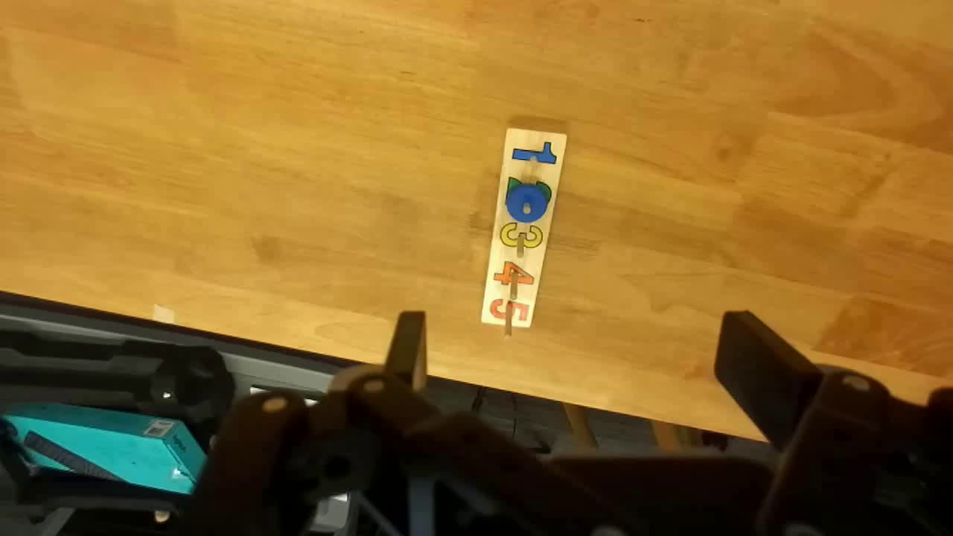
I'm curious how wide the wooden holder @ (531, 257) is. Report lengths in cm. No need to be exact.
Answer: About 5 cm, judging by the image.
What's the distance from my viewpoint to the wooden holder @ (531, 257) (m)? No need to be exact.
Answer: Its depth is about 0.55 m.
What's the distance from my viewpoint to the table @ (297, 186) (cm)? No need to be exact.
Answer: Depth: 53 cm.
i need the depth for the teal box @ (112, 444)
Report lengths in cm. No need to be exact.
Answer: Estimated at 101 cm.
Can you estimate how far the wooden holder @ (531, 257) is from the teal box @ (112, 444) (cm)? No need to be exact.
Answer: roughly 92 cm
